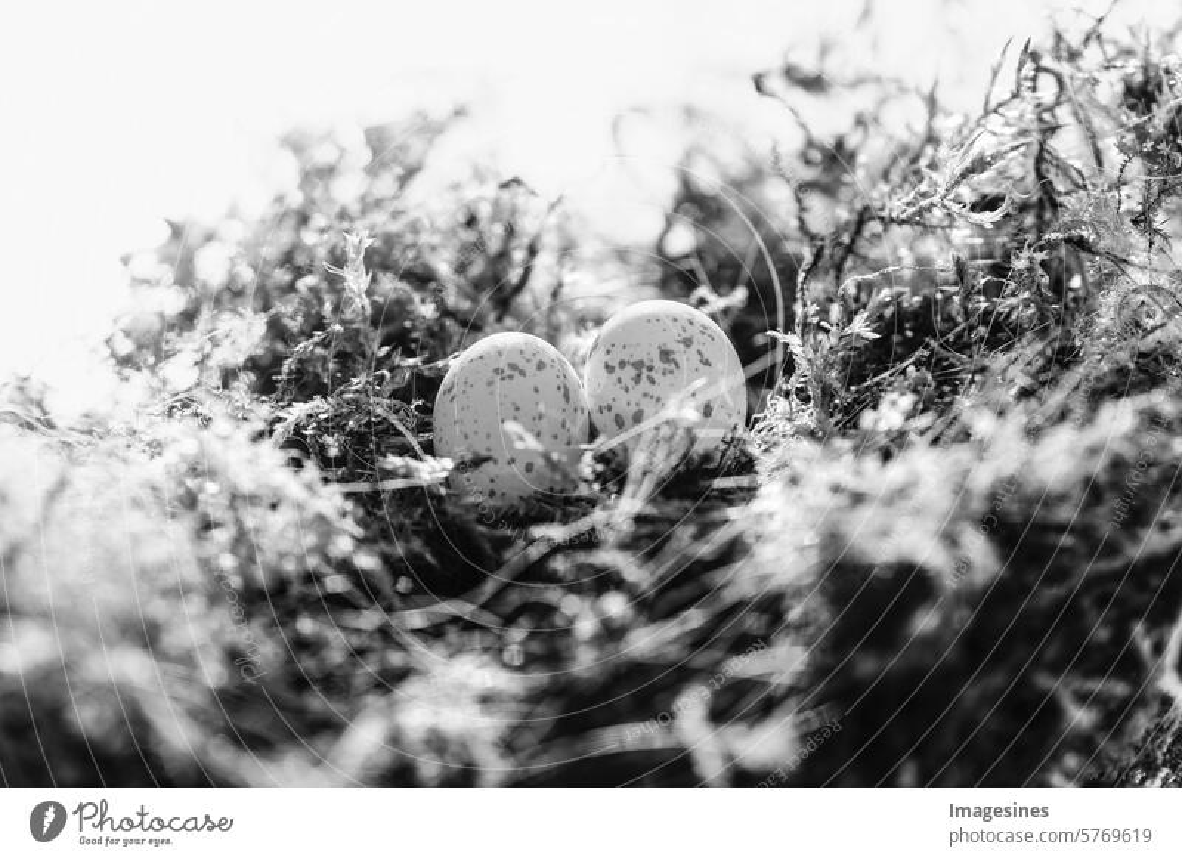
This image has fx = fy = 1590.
Check whether the distance from the camera to the speckled egg @ (x=510, y=420) is below 0.4m. Reply YES or NO. -> YES
Along the viewing direction, how far away is point (x=370, y=613)? No need to be exact. Answer in a sentence. -> The depth at point (x=370, y=613) is 0.22m.
Give me the range from the camera to point (x=727, y=739). No need to be exact. Answer in a sentence. -> The picture puts point (x=727, y=739) at a depth of 0.20m.
